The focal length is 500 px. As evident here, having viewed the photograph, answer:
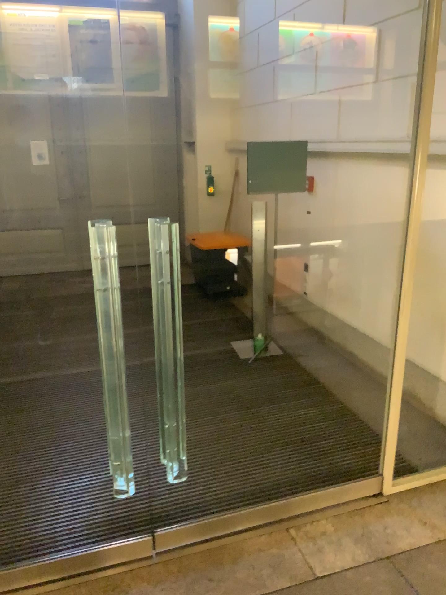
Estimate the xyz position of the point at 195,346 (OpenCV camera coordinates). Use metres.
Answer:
(-0.25, 0.51, 4.60)

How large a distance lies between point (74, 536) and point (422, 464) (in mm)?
1942

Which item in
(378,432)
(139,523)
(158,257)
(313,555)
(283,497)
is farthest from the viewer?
(378,432)

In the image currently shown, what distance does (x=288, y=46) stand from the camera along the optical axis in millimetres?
4887

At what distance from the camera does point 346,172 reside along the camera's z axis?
4148 mm

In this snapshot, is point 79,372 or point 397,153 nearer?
point 397,153

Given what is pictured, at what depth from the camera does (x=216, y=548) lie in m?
2.31

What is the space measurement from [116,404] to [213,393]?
5.77 feet

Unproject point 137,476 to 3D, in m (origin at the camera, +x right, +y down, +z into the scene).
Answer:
(-0.48, 1.04, 2.80)

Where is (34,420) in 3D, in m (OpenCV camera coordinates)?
(-1.28, 0.88, 3.39)

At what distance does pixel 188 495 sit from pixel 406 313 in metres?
1.48

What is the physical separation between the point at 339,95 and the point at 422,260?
1.83 metres

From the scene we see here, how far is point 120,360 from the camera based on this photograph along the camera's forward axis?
2057mm

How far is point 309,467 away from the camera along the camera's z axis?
9.48 ft

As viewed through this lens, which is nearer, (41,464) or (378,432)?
(41,464)

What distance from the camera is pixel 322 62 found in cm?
432

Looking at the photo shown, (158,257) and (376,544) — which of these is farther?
(376,544)

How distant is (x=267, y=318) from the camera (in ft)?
14.9

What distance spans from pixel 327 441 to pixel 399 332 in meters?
1.08

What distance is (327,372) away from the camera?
4062 mm

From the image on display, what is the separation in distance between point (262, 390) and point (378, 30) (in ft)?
9.05

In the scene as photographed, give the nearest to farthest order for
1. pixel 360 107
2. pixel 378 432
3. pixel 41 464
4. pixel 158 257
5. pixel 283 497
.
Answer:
pixel 158 257 < pixel 283 497 < pixel 41 464 < pixel 378 432 < pixel 360 107

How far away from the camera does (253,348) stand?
4395 millimetres
